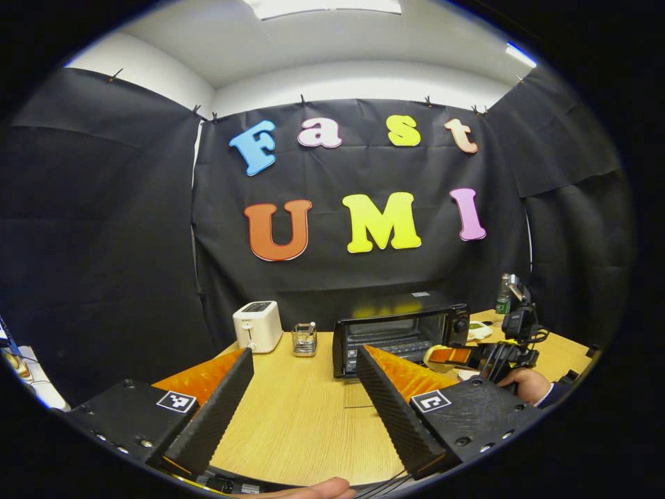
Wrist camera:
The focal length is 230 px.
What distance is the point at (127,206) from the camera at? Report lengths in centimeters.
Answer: Somewhere near 54.3 centimeters.
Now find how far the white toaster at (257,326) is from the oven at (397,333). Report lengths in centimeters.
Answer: It comes to 43.4 centimeters.
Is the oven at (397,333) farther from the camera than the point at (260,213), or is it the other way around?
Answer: The farther one is the point at (260,213).
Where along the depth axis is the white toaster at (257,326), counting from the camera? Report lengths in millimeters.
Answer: Roughly 592 millimeters from the viewpoint.
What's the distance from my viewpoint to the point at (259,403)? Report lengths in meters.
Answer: It's about 0.349 meters away.
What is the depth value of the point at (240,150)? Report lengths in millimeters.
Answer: Somewhere near 974 millimeters.
